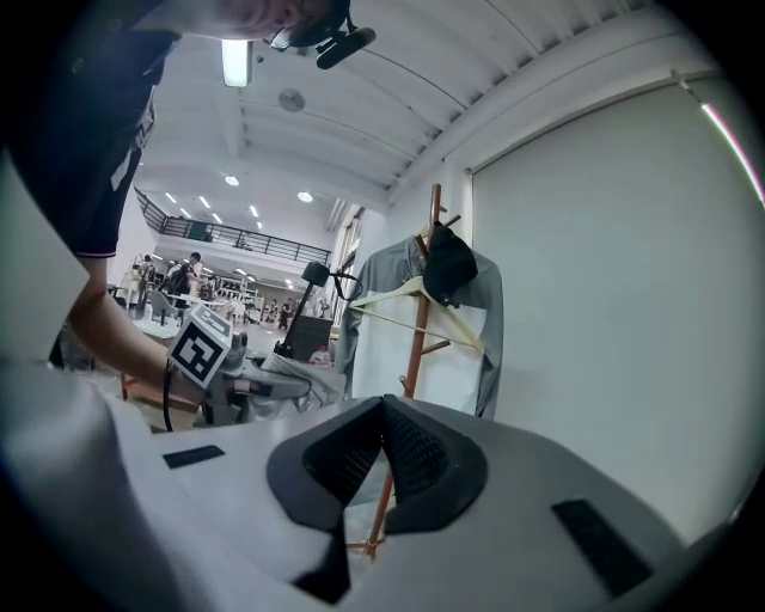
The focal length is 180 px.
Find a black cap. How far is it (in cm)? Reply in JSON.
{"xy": [453, 267], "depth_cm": 43.3}
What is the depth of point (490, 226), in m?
1.068
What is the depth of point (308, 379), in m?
0.255
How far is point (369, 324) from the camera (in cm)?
58.6
